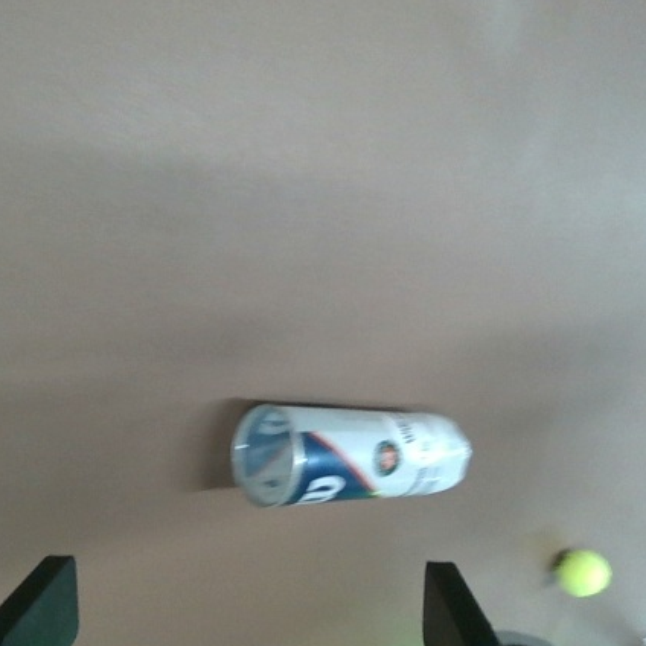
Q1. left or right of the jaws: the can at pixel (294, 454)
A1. right

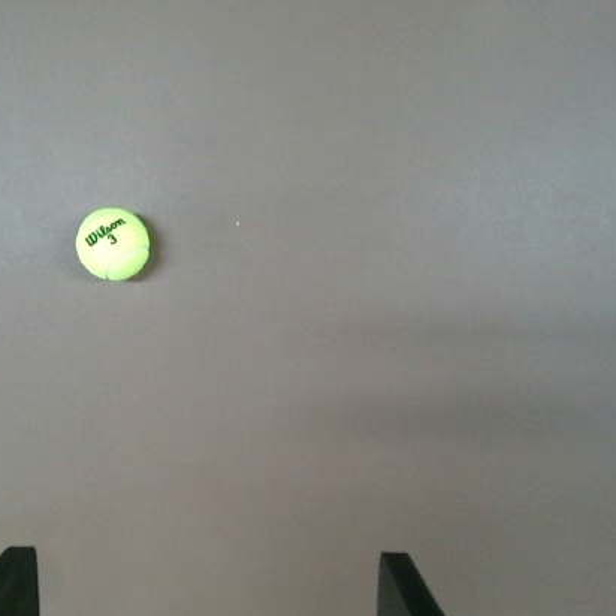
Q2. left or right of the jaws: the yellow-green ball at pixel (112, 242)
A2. left

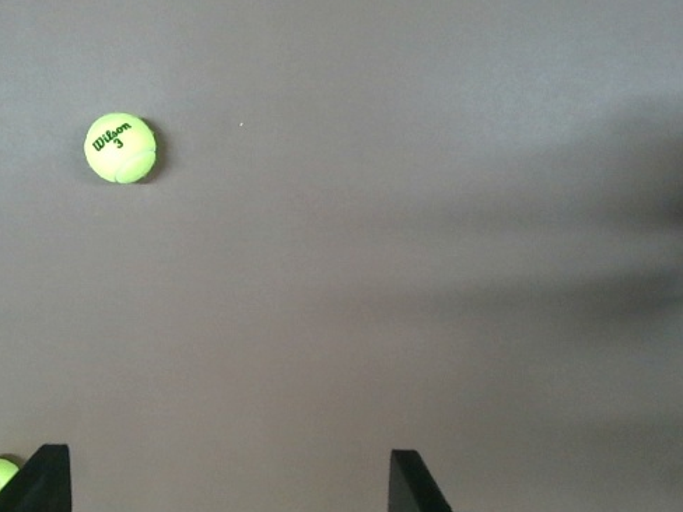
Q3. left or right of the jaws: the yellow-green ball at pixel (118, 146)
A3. left

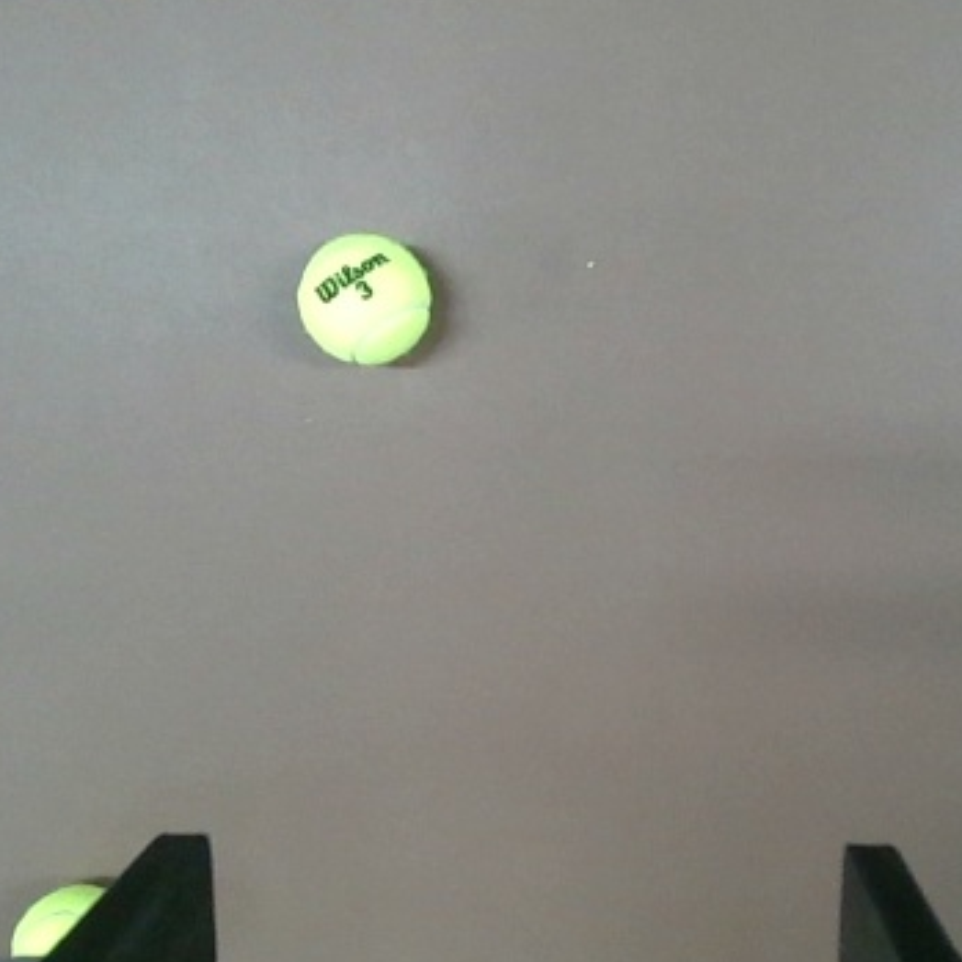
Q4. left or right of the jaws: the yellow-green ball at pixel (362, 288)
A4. left

